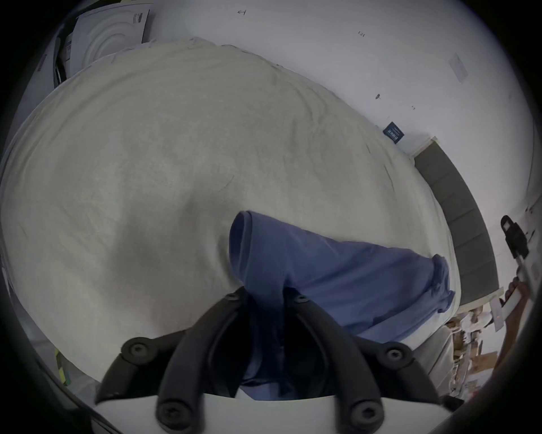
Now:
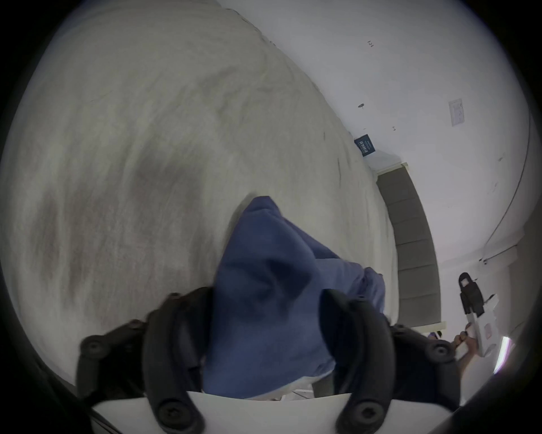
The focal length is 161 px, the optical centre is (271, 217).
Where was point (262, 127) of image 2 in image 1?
[340, 173]
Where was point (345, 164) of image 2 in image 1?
[390, 167]
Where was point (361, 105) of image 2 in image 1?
[377, 96]
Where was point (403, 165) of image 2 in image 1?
[433, 140]
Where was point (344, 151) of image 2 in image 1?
[384, 153]
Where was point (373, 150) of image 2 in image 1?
[402, 135]
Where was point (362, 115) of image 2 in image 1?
[382, 105]
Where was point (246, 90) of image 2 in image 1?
[313, 140]
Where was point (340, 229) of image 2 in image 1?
[405, 230]
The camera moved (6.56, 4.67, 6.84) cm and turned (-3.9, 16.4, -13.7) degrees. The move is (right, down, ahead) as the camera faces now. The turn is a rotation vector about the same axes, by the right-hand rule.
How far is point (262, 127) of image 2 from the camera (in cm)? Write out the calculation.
Match in image 1: (340, 173)
Lens distortion: too large to triangulate
Depth ≈ 18.2 cm
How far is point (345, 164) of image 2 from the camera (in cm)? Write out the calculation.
Match in image 1: (390, 167)
Lens distortion: too large to triangulate
Depth ≈ 43.1 cm
